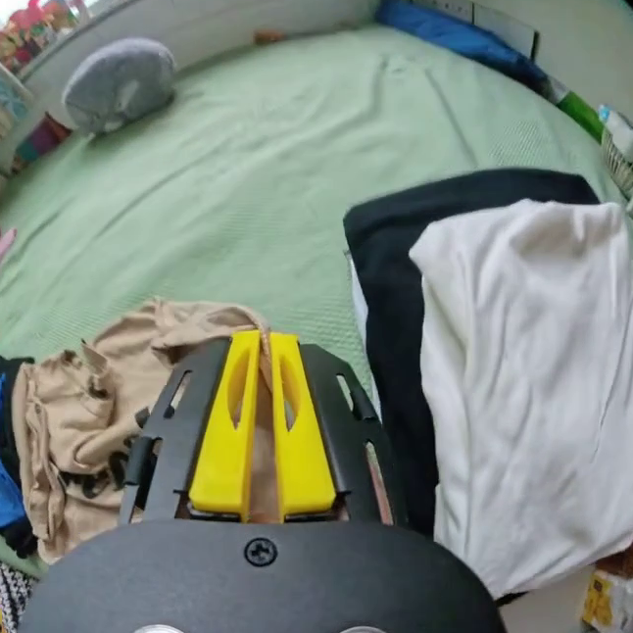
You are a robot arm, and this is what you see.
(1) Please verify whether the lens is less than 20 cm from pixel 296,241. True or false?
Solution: false
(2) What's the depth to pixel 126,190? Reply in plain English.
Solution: About 47.7 cm from the camera.
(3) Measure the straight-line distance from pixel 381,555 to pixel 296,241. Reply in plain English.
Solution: Looks like 33.7 cm.
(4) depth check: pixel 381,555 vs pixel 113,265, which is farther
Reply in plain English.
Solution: I think pixel 113,265.
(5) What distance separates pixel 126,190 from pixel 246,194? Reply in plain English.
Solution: Roughly 33.0 cm in a straight line.
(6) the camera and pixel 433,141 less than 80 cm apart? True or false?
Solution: true
